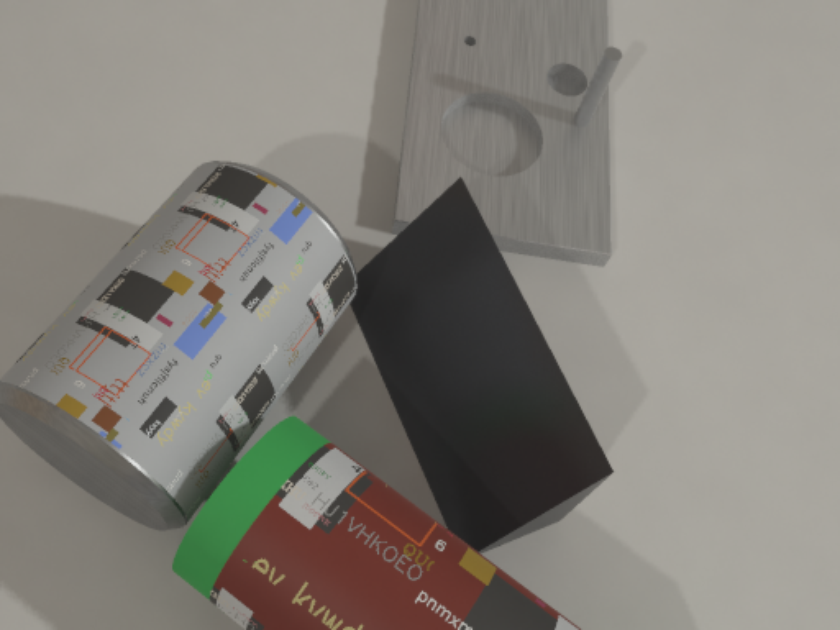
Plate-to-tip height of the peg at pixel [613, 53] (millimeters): 44 millimetres
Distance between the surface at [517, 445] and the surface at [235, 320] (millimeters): 106 millimetres
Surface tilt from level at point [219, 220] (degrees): 9 deg
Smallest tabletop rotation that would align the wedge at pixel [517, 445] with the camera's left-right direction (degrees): 67 deg
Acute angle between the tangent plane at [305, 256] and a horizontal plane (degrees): 38 deg
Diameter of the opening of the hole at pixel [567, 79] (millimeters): 20 millimetres
